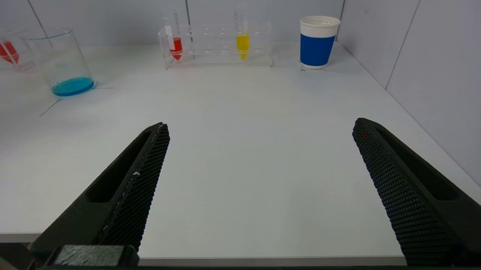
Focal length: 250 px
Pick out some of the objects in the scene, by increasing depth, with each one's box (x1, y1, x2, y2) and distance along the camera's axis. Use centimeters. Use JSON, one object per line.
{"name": "clear beaker", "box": [21, 27, 95, 96], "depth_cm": 40.3}
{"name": "blue white paper cup", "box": [300, 16, 340, 69], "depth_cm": 46.4}
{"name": "test tube", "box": [164, 6, 183, 61], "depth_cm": 57.0}
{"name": "clear test tube rack", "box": [158, 22, 273, 69], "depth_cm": 64.0}
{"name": "test tube", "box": [234, 1, 250, 60], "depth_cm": 64.0}

